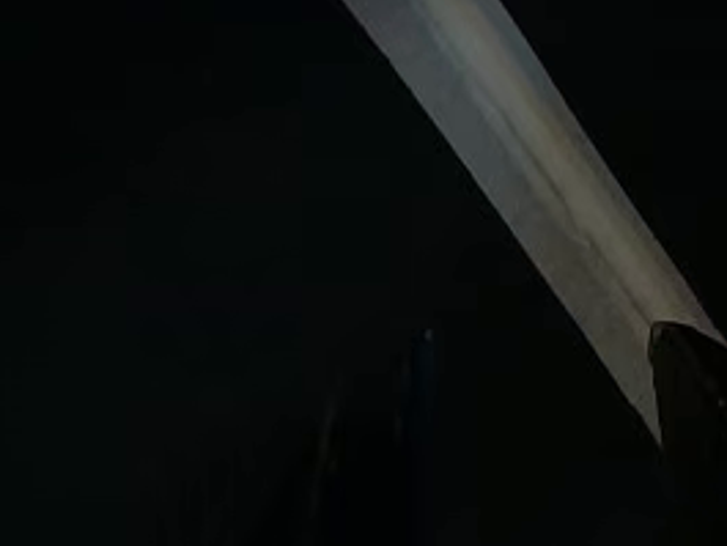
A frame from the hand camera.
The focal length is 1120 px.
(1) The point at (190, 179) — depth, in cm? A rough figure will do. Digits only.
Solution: 67
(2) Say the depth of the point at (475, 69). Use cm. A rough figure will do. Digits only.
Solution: 61
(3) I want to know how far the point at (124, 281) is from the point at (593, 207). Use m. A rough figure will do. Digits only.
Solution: 0.29
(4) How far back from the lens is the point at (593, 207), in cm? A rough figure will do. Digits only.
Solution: 60
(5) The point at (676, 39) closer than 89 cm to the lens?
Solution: yes
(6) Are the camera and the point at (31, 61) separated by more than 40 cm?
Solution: yes
